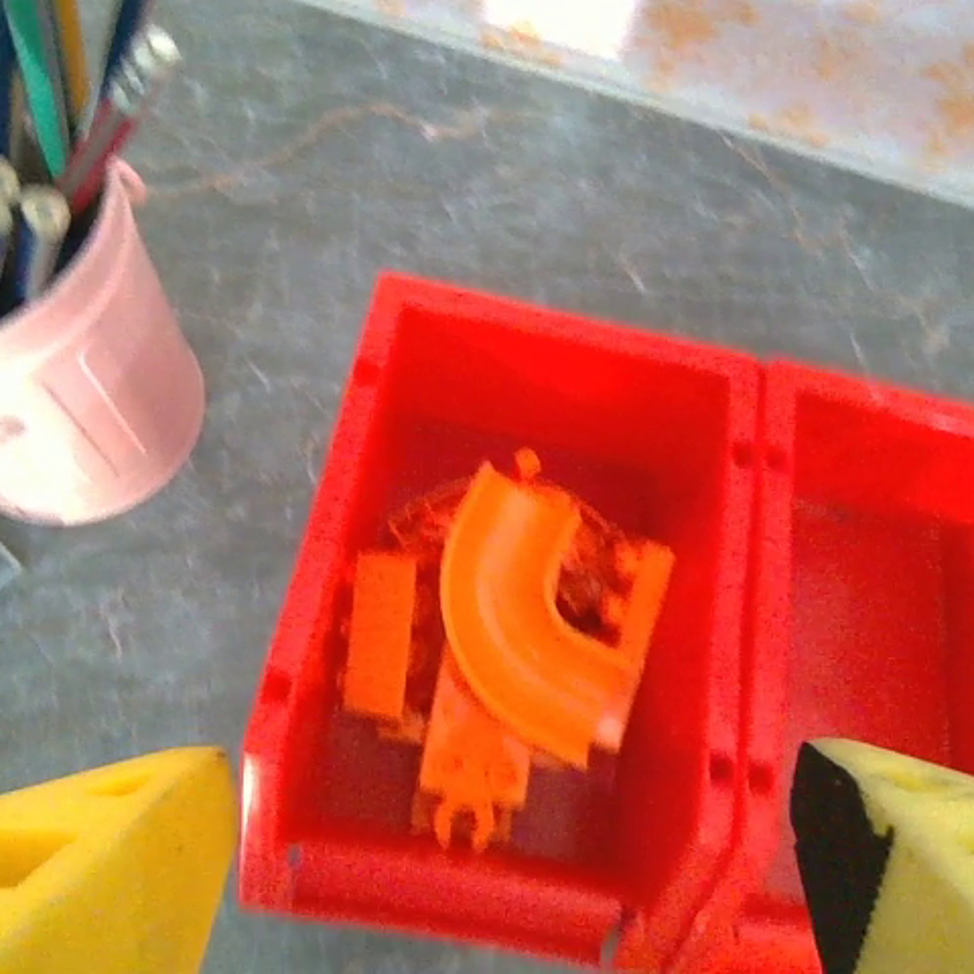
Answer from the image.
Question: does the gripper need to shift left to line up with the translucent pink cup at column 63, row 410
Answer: yep

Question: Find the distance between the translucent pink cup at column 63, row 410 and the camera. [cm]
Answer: 21.8

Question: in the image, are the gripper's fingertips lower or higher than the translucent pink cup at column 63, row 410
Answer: lower

